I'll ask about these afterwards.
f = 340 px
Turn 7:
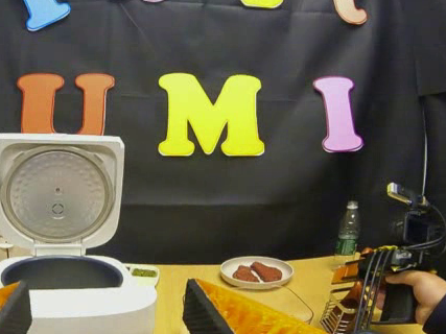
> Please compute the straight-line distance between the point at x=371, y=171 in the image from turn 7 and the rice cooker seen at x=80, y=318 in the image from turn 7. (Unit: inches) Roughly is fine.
39 in
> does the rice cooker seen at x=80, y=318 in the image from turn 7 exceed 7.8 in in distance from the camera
yes
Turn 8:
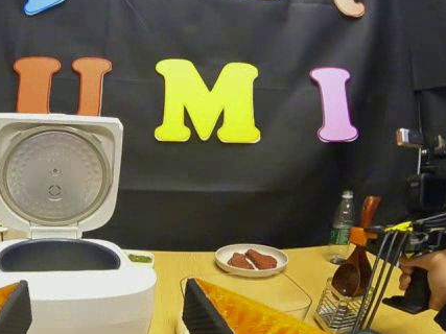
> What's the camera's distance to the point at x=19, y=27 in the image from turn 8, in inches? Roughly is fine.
31 in
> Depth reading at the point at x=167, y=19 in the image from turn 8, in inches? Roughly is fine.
37 in
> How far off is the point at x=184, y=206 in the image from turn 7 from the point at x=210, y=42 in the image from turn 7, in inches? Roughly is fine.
23 in
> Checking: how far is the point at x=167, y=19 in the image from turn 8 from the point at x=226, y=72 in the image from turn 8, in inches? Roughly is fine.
10 in
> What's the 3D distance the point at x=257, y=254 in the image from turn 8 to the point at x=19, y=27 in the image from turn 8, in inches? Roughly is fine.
40 in
